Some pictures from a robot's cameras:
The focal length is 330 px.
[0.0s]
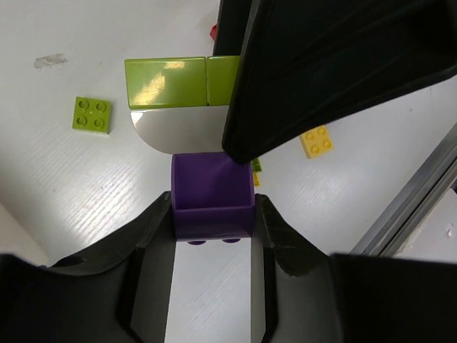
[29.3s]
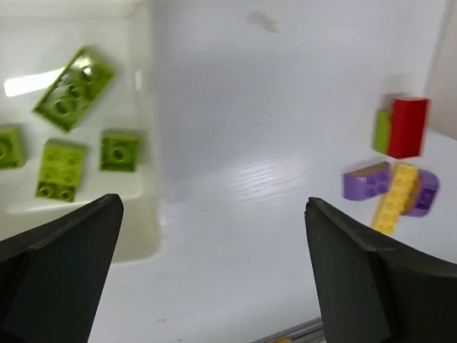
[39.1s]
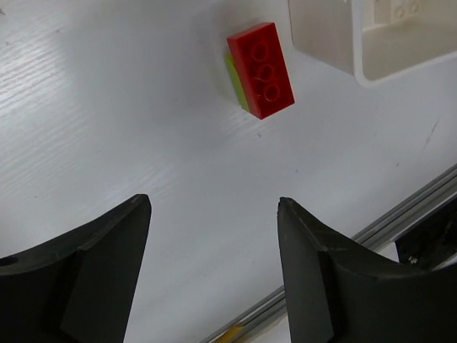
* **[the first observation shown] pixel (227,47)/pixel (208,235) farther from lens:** pixel (227,47)
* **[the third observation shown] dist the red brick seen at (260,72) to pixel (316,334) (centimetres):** 19.9
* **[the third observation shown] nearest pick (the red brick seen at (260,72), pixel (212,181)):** red brick seen at (260,72)
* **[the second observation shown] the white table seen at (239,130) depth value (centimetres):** 33.4
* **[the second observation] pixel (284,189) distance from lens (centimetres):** 37.5
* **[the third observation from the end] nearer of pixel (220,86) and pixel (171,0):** pixel (220,86)
